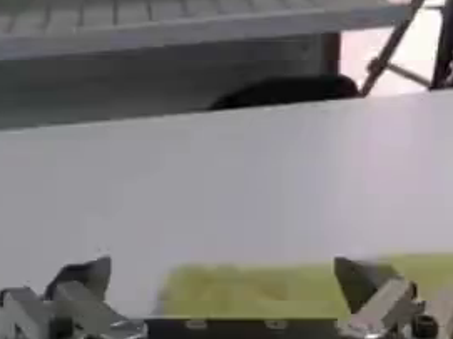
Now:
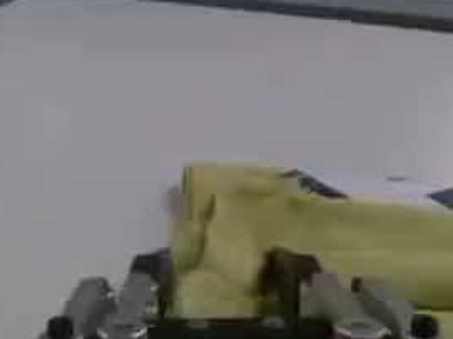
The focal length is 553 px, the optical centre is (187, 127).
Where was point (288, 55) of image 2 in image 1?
[175, 226]
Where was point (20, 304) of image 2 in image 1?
out of view
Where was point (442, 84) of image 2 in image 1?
[411, 232]
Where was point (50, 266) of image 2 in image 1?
out of view
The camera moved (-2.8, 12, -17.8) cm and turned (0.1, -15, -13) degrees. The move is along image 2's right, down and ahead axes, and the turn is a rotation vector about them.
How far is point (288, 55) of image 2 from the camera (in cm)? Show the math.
Same point in image 1: (175, 226)
Lens distortion: small
Without the rotation = (175, 226) rotated by (-0.1, 15, 13) degrees = (298, 241)
Parallax in y = 241 - 55 = 186 px
Pixels from centre = 241 - 127 = 114 px
Depth = (focal length * move down - pixels from centre * move ahead) / parallax = (553 * 12 - 114 * (-17.8)) / 186 = (6636 - (-2029.2)) / 186 = 8665.2 / 186 = 46.6 cm
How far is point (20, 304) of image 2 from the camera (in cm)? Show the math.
Same point in image 1: out of view, so can't triangulate
Depth ≈ 21.0 cm
